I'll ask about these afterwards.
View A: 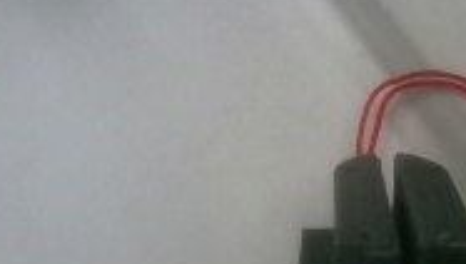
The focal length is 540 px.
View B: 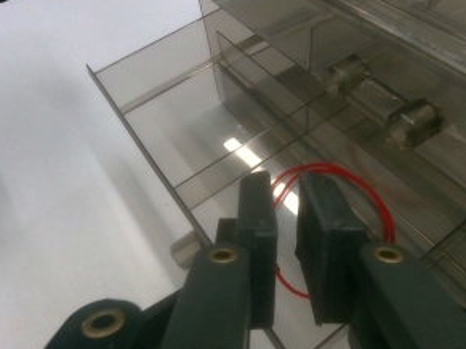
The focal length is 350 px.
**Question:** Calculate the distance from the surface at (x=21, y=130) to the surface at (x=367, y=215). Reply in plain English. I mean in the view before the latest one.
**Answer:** Just about 11.1 cm.

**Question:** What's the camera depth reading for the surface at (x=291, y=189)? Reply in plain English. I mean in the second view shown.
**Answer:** 18.7 cm or so.

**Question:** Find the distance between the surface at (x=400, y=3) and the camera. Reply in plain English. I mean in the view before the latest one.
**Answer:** Depth: 15.4 cm.

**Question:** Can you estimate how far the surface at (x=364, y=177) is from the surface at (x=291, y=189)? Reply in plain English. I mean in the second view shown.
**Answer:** I'd say 5.4 cm.

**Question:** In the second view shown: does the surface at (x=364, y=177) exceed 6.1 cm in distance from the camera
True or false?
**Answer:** true

